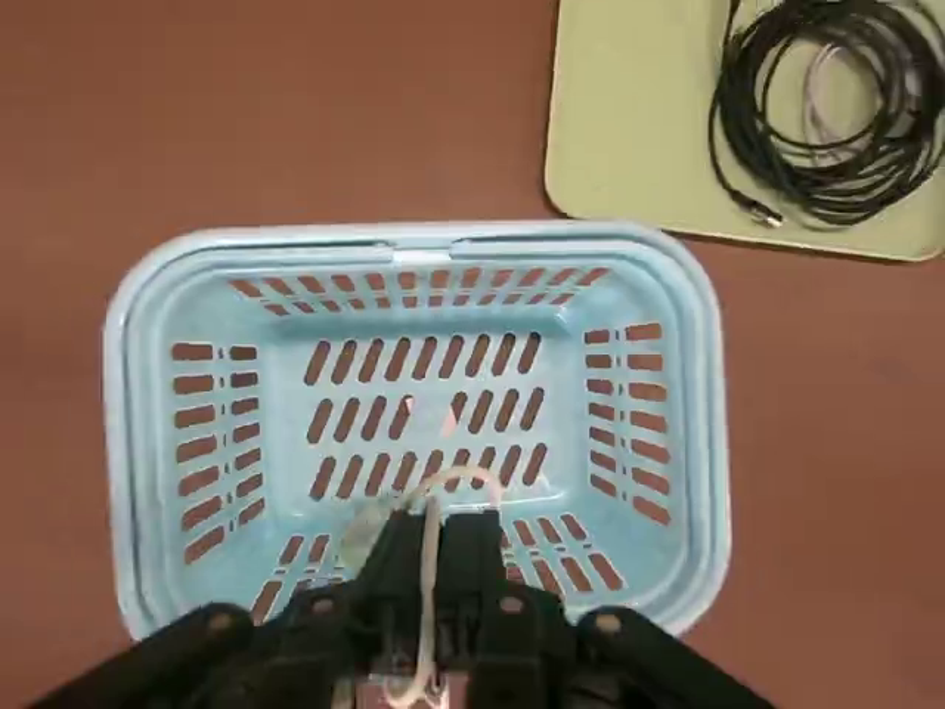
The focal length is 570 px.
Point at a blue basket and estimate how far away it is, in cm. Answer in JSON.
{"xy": [300, 370], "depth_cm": 46.2}
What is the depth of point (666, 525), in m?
0.348
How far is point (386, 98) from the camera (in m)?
0.469
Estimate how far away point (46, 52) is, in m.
0.441
